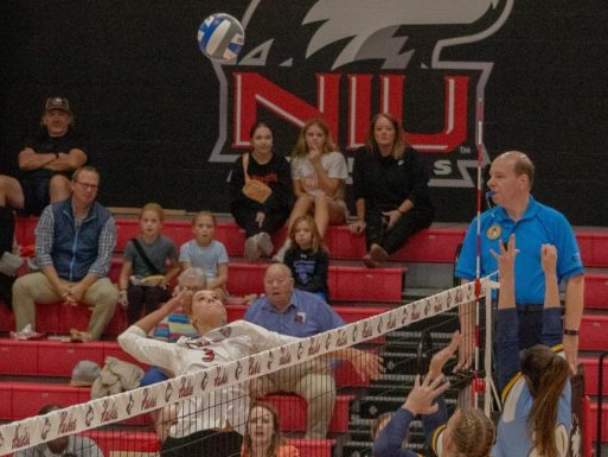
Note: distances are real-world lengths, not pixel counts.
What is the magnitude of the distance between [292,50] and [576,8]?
279 cm

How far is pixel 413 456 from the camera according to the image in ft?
28.6

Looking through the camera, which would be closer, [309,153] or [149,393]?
[149,393]

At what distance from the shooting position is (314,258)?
1679cm

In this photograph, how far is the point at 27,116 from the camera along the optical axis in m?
20.5

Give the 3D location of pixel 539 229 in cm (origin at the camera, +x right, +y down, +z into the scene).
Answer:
(119, 1, 1027)

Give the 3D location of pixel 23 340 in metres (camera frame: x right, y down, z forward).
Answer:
(-2.41, 0.96, 17.35)

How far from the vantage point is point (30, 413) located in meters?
16.6

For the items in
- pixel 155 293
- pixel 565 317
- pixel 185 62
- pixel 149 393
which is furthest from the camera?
pixel 185 62

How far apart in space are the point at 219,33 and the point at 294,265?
7.15 ft

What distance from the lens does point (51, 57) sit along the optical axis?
2047cm

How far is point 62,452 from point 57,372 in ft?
18.2

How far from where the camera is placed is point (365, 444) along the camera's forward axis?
1328 cm

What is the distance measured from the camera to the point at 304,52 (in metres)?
20.1

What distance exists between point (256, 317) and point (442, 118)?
4.98 m

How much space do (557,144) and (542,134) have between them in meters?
0.18

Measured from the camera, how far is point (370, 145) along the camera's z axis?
1803cm

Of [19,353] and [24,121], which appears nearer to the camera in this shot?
[19,353]

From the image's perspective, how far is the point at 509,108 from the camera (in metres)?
19.8

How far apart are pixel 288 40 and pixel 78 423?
1304 cm

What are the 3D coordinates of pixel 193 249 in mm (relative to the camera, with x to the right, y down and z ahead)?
(-945, 183, 17377)

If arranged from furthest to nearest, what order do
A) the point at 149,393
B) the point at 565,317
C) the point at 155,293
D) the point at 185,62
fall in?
the point at 185,62
the point at 155,293
the point at 565,317
the point at 149,393

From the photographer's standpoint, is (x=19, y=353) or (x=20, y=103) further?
(x=20, y=103)
